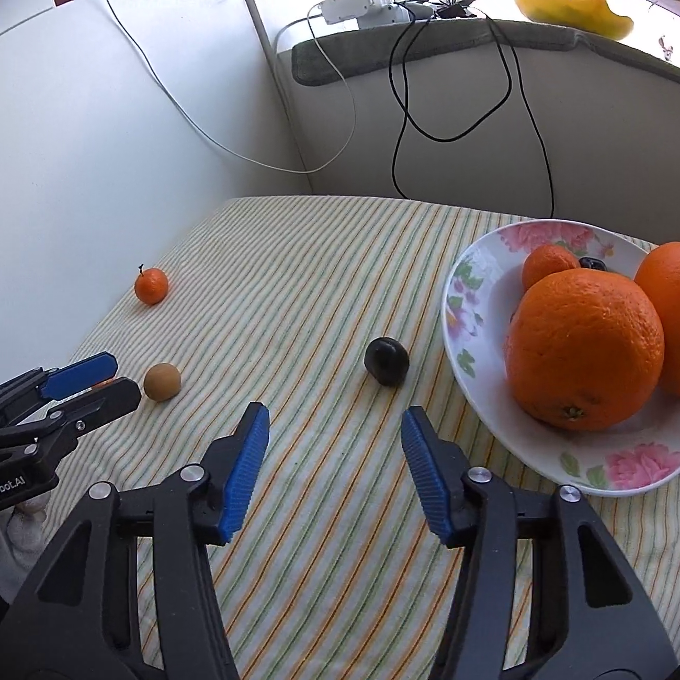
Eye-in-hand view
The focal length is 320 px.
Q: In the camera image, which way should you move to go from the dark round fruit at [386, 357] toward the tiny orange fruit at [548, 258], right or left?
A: right
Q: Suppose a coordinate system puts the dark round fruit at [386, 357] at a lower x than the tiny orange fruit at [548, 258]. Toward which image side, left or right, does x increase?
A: right
